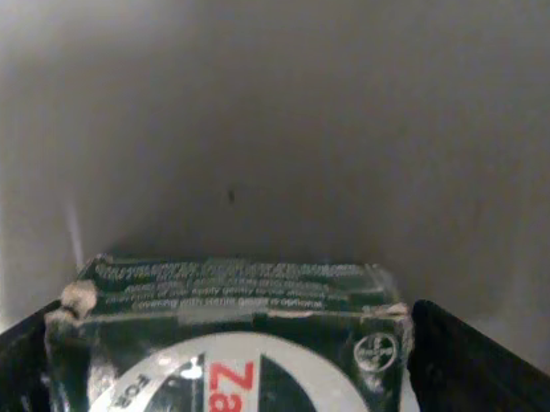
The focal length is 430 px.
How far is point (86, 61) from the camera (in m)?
0.094
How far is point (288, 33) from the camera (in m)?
0.094
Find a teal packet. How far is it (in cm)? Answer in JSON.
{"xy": [203, 334], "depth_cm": 7.6}
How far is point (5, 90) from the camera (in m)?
0.095
